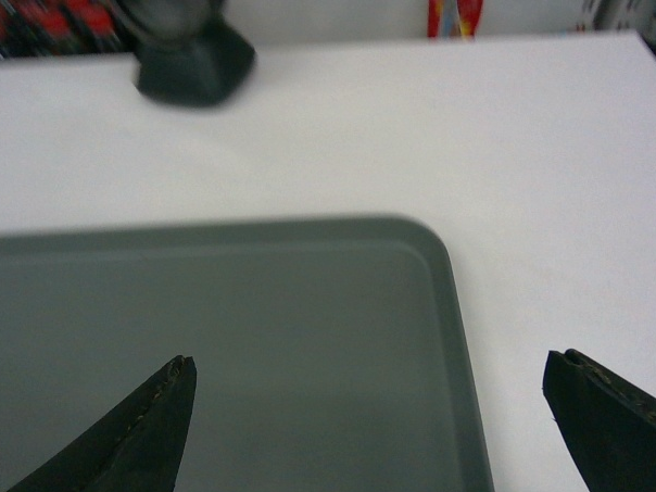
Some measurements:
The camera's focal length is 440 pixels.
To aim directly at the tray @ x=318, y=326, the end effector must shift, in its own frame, down.
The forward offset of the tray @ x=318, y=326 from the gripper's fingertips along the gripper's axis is 10.6 cm.
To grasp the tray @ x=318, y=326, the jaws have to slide left.
